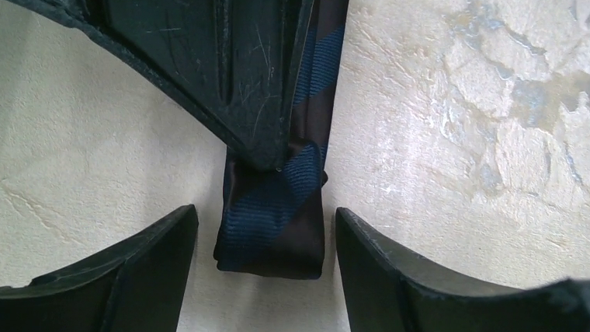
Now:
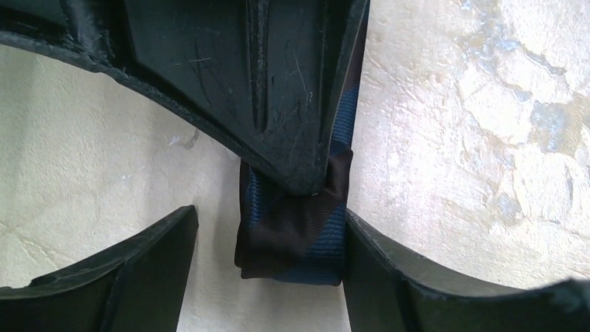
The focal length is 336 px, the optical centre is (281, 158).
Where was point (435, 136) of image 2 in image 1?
[421, 107]
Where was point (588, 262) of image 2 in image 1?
[563, 233]
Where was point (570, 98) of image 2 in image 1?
[550, 77]
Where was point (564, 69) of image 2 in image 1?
[544, 49]
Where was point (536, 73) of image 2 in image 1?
[518, 52]
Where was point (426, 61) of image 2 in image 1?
[415, 35]
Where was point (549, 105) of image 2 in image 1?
[529, 82]
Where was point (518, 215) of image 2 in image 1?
[498, 186]
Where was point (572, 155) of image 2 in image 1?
[550, 130]
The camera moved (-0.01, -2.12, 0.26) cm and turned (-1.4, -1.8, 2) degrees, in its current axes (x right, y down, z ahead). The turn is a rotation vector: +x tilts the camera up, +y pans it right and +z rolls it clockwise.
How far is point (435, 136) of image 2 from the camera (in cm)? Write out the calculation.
In image 1: (421, 107)
Lens distortion: small
With the camera's turn undone = (421, 107) rotated by (1.4, 1.8, -2) degrees = (432, 93)
Shift in y = 93 - 136 = -43 px
Pixels from centre = 93 - 158 = -65 px
Depth = (focal length · move down - pixels from centre · move ahead) / shift = (336 · (-2.12) - (-65) · 0.26) / (-43) = (-712.32 - (-16.9)) / (-43) = -695.42 / (-43) = 16.2 cm
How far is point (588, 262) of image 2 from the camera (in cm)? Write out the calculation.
In image 1: (563, 233)
Lens distortion: small
With the camera's turn undone = (563, 233) rotated by (1.4, 1.8, -2) degrees = (582, 216)
Shift in y = 216 - 262 = -46 px
Pixels from centre = 216 - 158 = 58 px
Depth = (focal length · move down - pixels from centre · move ahead) / shift = (336 · (-2.12) - 58 · 0.26) / (-46) = (-712.32 - 15.08) / (-46) = -727.4 / (-46) = 15.8 cm
